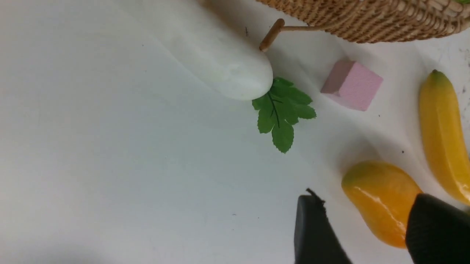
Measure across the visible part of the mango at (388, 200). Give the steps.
Real span ≈ 6.1 cm
Endpoints: (363, 219), (414, 181)
Span in the image = √((414 − 363)² + (219 − 181)²) = 64 px
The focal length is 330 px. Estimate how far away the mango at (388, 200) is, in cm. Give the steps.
Depth = focal length × real span / span in the image = 330 × 6.1 / 64 = 31.5 cm
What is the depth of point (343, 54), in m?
0.338
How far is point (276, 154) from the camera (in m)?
0.338
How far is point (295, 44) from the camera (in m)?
0.324
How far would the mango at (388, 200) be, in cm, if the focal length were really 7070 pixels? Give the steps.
Depth = focal length × real span / span in the image = 7070 × 6.1 / 64 = 673.9 cm
